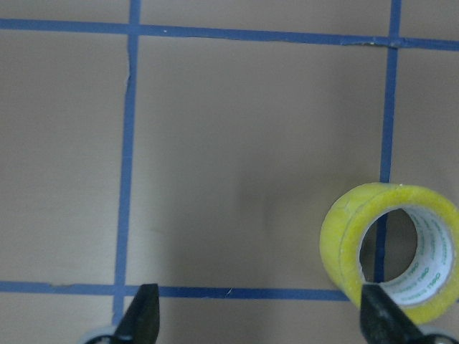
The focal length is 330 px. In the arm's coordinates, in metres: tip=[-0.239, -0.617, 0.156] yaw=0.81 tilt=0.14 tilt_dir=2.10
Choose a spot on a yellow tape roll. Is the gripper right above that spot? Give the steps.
Yellow tape roll: pixel (424, 290)
Spot straight below the gripper: (239, 238)
Gap right in the picture ≈ 0.155 m
Gap up in the picture ≈ -0.043 m
Picture right, in the arm's axes = (cos(yaw), sin(yaw)) = (cos(0.81), sin(0.81)) = (0.689, 0.724)
Picture up, in the arm's axes = (-sin(yaw), cos(yaw)) = (-0.724, 0.689)
Move = gap right × picture right + gap up × picture up = 0.155 × (0.689, 0.724) + (-0.043) × (-0.724, 0.689) = (0.138, 0.083) m
Target = tip + move = (-0.239, -0.617) + (0.138, 0.083) = (-0.101, -0.534) m
Distance to move = √(0.138² + 0.083²) = 0.161 m
Lined up (within 0.02 m)? 0.161 ≥ 0.02, so no
